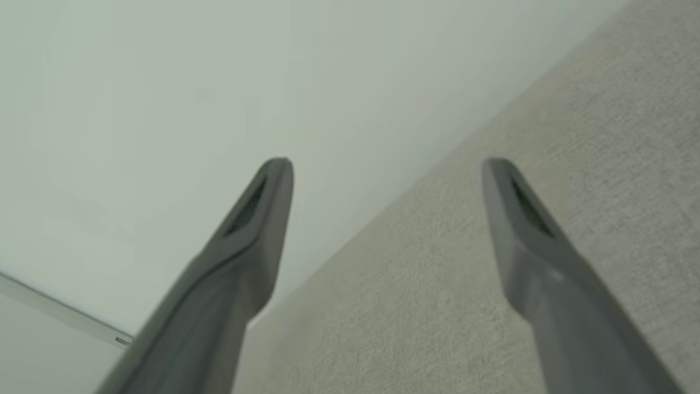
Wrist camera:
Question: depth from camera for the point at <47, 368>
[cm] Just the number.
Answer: 99.0

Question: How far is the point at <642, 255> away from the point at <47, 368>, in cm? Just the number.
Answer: 110.6

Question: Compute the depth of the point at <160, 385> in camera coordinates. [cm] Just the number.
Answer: 6.6

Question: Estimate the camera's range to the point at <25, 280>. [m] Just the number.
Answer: 1.033

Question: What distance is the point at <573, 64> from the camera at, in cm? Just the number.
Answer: 37.0

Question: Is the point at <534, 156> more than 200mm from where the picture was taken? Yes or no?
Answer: yes

